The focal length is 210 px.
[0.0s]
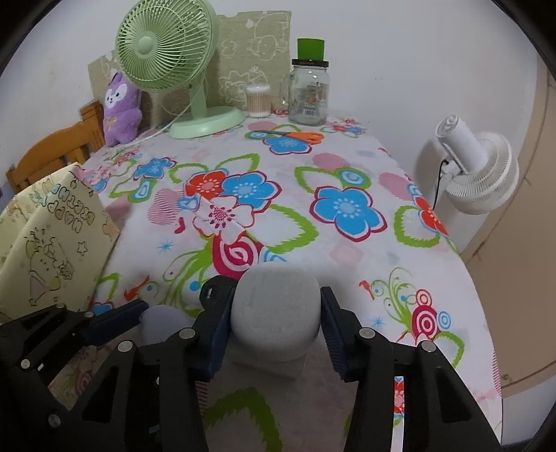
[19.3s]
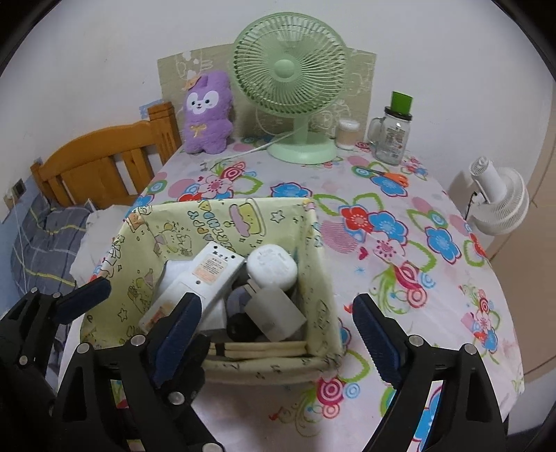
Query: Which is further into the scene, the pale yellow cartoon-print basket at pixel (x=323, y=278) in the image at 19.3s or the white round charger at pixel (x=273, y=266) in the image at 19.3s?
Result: The white round charger is further.
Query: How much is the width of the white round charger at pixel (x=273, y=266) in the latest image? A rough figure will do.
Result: The white round charger at pixel (x=273, y=266) in the latest image: about 5 cm.
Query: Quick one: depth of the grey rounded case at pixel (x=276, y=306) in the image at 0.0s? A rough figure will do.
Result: Somewhere near 10 cm.
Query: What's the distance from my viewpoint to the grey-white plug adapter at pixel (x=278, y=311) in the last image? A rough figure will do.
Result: I'd estimate 17 cm.
